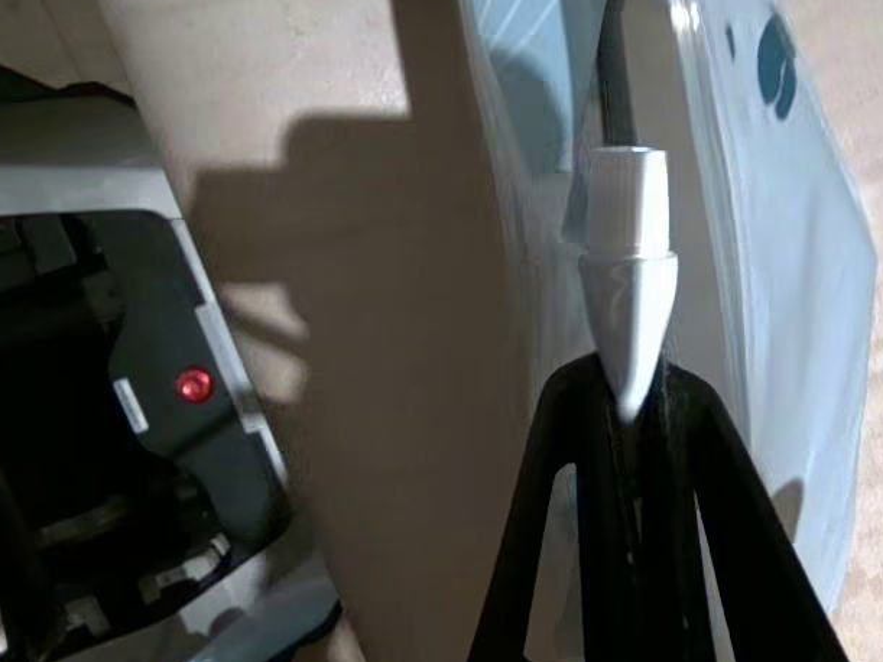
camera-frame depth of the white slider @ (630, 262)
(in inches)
It's about 4.2 in away.
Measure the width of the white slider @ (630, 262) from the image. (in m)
My estimate is 0.011 m.
